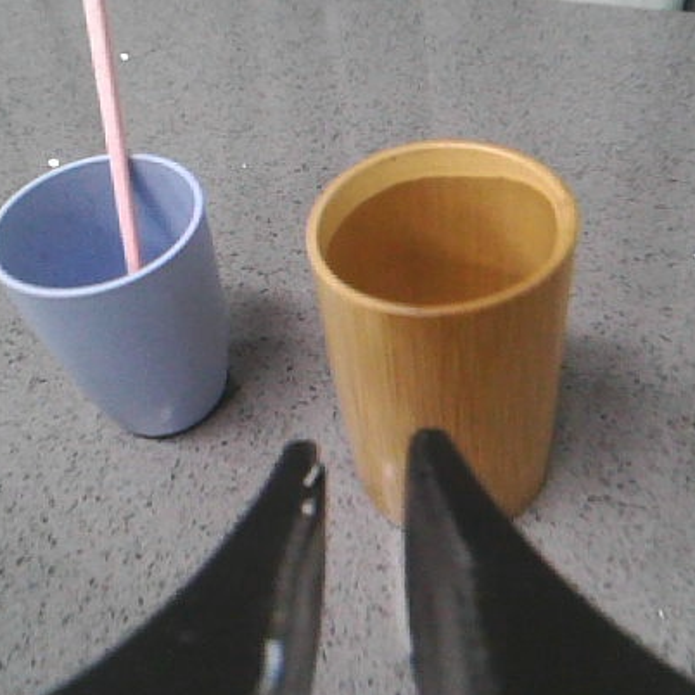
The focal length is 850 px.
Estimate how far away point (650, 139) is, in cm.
48.2
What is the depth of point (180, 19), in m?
0.631
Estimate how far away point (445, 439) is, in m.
0.111
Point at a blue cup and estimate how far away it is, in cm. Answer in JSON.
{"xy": [139, 337], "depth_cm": 30.5}
